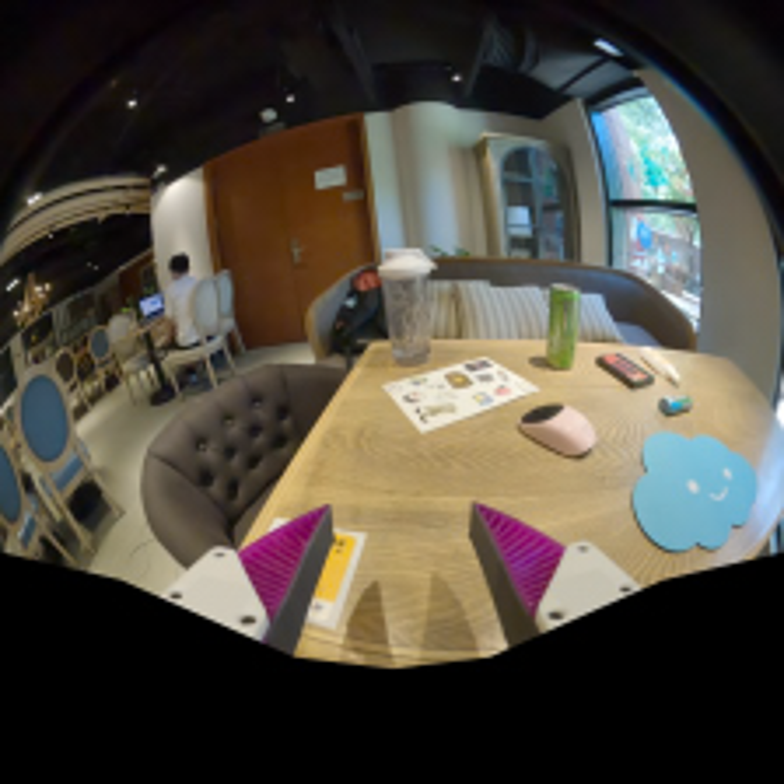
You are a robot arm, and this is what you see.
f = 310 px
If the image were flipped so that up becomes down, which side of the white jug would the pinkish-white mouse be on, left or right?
right
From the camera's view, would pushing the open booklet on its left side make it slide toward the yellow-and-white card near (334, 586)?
no
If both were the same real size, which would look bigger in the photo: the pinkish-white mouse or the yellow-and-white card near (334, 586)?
the yellow-and-white card
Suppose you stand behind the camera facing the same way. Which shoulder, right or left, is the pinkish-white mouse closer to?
right
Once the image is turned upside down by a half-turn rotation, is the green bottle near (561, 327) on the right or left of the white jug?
left
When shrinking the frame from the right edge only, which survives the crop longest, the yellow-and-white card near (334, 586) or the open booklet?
the yellow-and-white card
